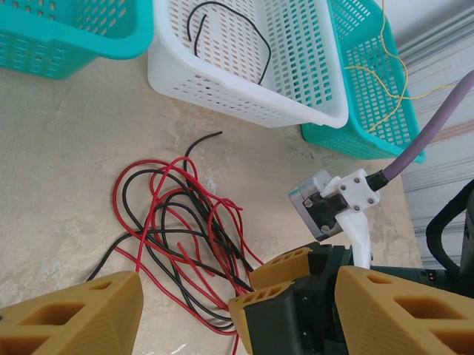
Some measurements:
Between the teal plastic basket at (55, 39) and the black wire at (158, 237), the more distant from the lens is the black wire.
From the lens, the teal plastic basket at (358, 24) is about 62.0 cm away.
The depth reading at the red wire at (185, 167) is 31.5 cm.
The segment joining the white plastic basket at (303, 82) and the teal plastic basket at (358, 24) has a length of 33.4 cm.
